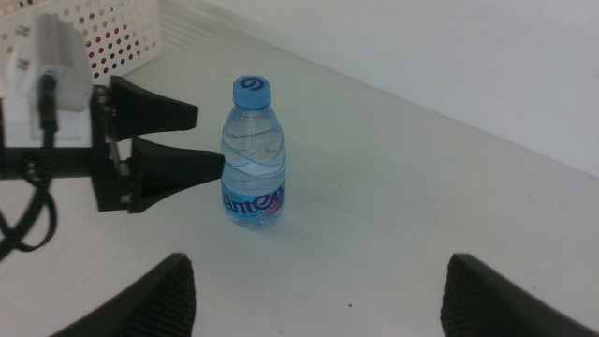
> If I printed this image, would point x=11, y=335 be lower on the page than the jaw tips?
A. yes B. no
A. yes
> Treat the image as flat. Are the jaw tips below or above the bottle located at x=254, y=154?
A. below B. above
A. below
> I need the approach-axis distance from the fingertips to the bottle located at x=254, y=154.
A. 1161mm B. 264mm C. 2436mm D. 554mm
B. 264mm
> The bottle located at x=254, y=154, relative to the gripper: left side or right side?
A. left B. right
A. left
